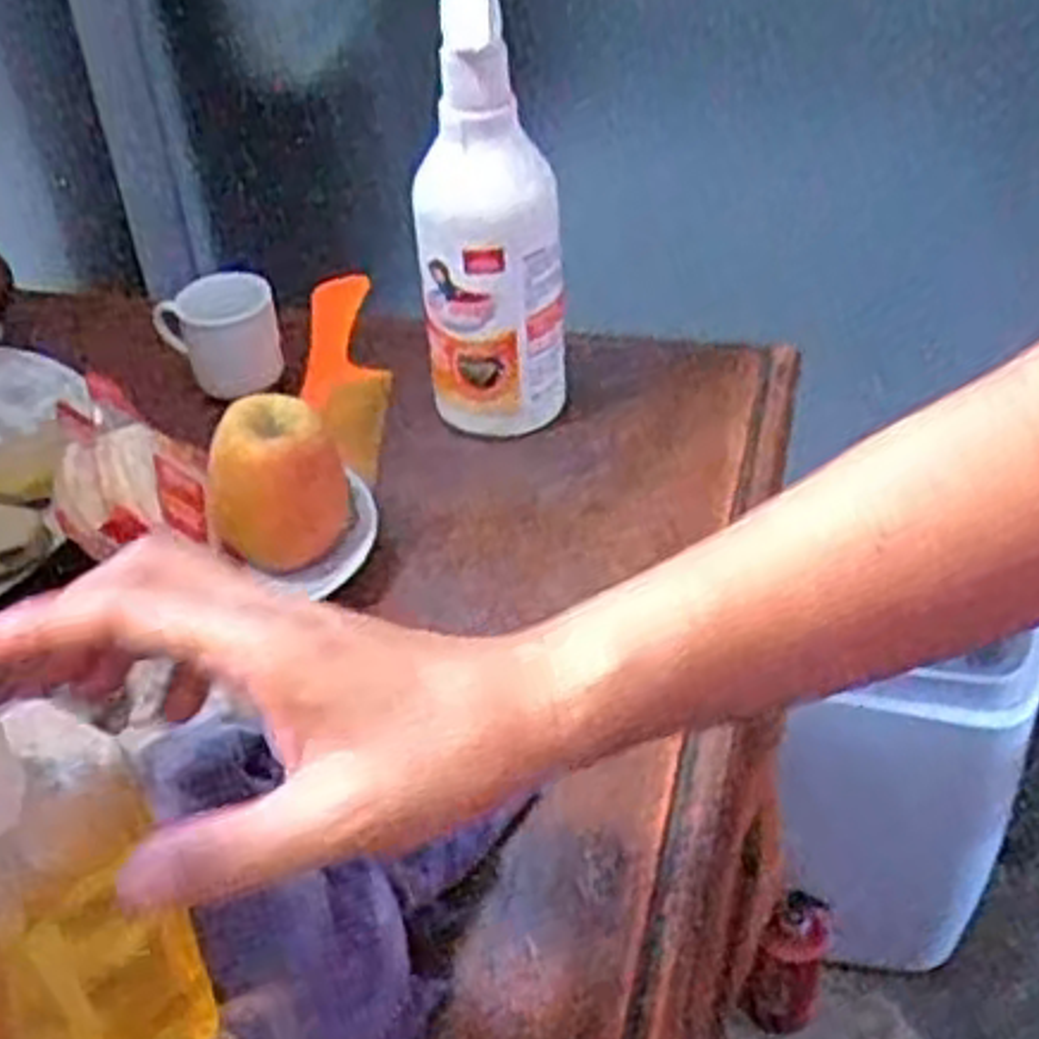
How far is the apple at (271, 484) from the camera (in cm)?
60.6
